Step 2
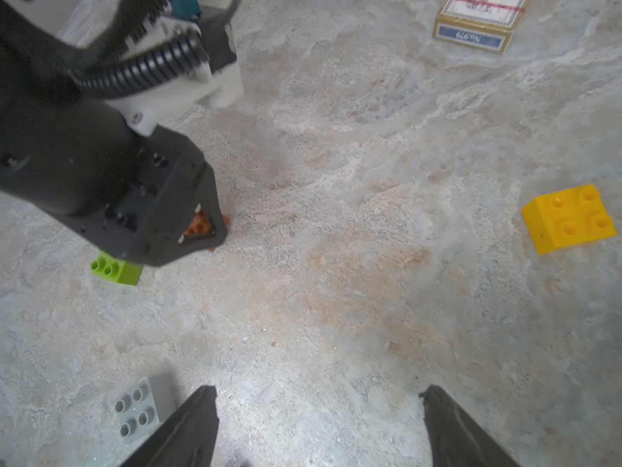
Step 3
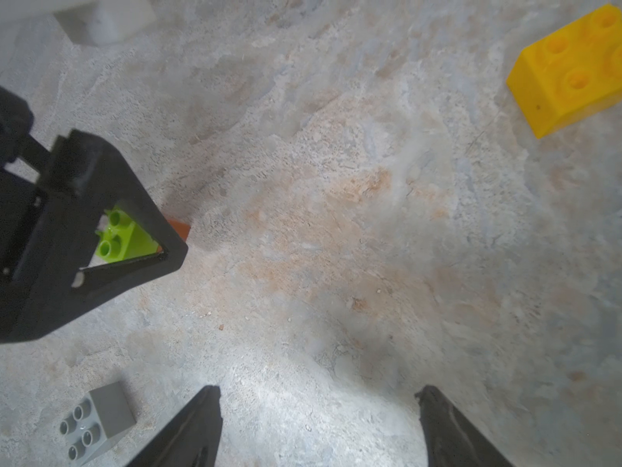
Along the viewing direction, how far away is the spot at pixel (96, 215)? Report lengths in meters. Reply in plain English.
0.096 metres, roughly.
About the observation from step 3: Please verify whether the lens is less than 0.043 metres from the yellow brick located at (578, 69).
Nope
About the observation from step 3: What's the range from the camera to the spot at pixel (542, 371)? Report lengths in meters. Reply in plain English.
Roughly 0.107 metres from the viewpoint.
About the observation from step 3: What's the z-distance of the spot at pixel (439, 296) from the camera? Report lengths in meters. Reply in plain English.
About 0.126 metres.
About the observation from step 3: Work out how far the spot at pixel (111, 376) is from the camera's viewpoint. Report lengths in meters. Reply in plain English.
It's 0.191 metres away.
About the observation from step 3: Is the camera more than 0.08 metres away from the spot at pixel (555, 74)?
Yep
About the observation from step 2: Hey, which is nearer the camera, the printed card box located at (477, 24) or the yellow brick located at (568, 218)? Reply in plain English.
That's the yellow brick.
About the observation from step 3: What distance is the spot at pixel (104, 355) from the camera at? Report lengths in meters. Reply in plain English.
Depth: 0.196 metres.
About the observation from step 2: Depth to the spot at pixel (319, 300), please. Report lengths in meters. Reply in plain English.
Depth: 0.199 metres.
